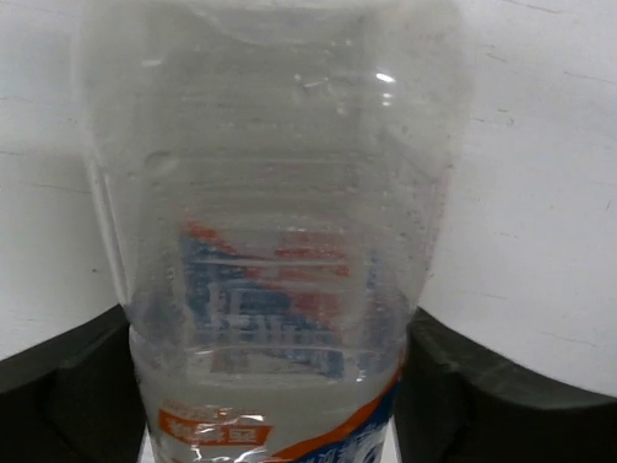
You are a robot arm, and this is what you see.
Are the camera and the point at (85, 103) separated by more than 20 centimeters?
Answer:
nope
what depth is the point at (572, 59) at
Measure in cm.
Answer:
12.8 centimeters
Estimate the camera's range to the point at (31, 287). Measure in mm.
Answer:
155 millimeters
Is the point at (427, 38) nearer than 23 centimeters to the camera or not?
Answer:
yep
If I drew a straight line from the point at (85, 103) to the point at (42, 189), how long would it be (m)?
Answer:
0.031 meters
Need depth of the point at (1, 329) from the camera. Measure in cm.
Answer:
16.4 centimeters
